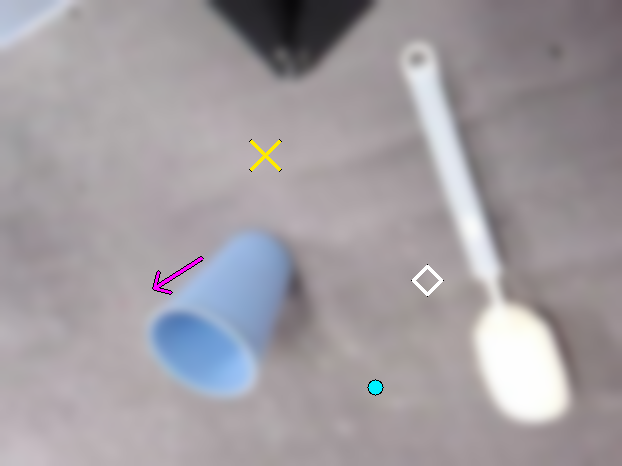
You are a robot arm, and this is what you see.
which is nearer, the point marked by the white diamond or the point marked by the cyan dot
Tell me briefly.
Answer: I'd say the point marked by the white diamond.
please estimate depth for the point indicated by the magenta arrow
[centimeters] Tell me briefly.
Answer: About 61.3 centimetres from the camera.
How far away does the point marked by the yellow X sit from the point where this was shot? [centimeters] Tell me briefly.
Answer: 47.7 centimetres or so.
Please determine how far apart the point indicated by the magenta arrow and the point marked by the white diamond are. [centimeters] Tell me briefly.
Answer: The distance is about 26.2 centimetres.
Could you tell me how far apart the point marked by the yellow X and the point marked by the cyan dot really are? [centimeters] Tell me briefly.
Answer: 23.8 centimetres
